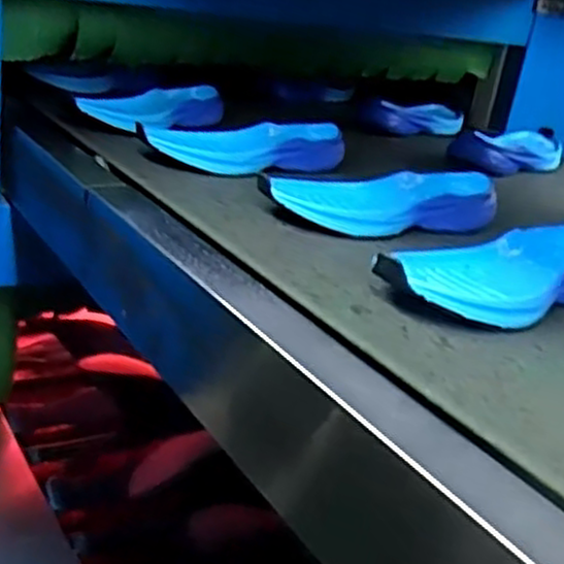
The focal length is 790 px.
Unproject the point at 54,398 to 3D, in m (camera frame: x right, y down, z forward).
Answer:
(-0.337, 0.172, 1.150)

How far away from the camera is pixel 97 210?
0.65m

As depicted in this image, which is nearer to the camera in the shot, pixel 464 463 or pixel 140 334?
pixel 464 463

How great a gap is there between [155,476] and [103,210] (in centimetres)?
42.6

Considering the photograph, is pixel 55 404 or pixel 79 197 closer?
pixel 79 197

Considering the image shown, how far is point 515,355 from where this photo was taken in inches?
19.51

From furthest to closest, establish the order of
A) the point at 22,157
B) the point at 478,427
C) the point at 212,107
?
the point at 212,107, the point at 22,157, the point at 478,427

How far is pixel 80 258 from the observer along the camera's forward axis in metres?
0.69

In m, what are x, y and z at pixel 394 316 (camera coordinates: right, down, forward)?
(0.074, 0.023, 0.524)

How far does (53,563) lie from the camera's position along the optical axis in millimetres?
800

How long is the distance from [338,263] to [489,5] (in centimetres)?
73.7

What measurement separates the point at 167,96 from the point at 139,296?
455 mm

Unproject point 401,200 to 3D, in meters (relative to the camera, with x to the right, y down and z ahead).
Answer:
(0.108, -0.073, 0.713)

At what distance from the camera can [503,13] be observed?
3.887 feet

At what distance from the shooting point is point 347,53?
1.15 meters

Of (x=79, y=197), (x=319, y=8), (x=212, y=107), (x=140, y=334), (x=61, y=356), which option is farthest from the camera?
(x=61, y=356)

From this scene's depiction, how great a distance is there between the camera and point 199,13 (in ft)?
3.31

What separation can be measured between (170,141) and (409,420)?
1.575 feet

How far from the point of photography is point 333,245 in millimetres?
652

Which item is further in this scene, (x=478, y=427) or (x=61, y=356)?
(x=61, y=356)

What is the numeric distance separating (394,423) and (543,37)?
1.00 metres

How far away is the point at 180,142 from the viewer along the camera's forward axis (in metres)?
0.79

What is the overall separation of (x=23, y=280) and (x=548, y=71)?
0.85 m
